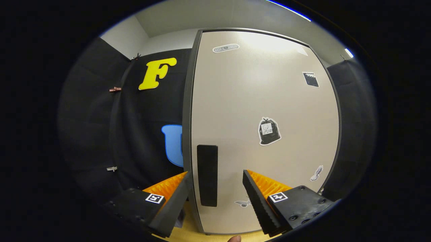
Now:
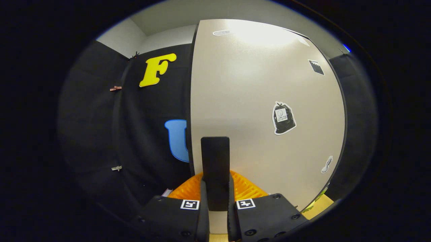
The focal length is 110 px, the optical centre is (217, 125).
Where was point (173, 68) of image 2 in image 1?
[173, 73]
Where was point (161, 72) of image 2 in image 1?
[160, 76]
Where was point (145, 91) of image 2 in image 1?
[144, 94]
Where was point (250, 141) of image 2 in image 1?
[238, 151]
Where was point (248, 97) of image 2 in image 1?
[239, 111]
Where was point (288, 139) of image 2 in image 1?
[273, 150]
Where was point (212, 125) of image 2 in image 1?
[204, 136]
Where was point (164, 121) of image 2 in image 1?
[161, 125]
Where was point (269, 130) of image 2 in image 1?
[255, 141]
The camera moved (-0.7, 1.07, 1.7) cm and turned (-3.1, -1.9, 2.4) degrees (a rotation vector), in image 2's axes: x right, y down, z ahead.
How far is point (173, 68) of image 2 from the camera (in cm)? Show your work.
Same point in image 1: (173, 73)
Lens distortion: too large to triangulate
Estimated depth ~ 64.5 cm
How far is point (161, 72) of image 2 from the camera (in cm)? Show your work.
Same point in image 1: (160, 76)
Lens distortion: too large to triangulate
Estimated depth ~ 63.5 cm
